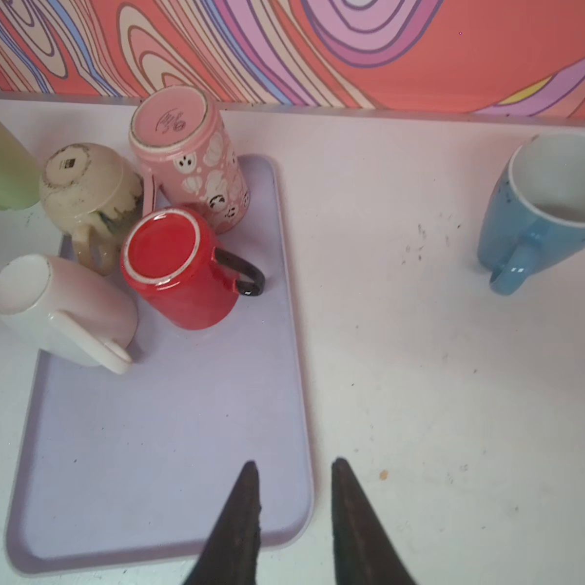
To grab the pink mug at column 180, row 143 from the side while staying clear of the blue mug at column 563, row 196, approach from its left or right side, camera's view? Answer in JSON.
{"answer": "left"}
In the camera image, the blue mug at column 563, row 196 is present on which side of the black handle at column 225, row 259: left or right? Answer in JSON.
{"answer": "right"}
Once the picture is rotated 180 degrees, which would have the larger top-origin y pixel value, the pink mug at column 180, row 143 or the red cup? Answer in JSON.
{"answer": "the pink mug"}
If I pad the canvas so the pink mug at column 180, row 143 ends up centred, which side needs no padding, left or right? Answer in JSON.
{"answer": "right"}
